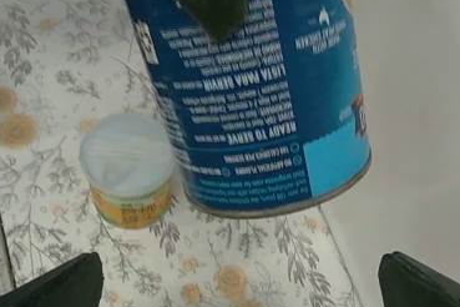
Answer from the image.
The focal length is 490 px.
Rotate the picture 90 degrees clockwise: which edge, bottom or top, is the yellow-labelled jar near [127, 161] now closer to? top
If this image were spun half a turn, would the gripper appear left of the yellow-labelled jar? yes
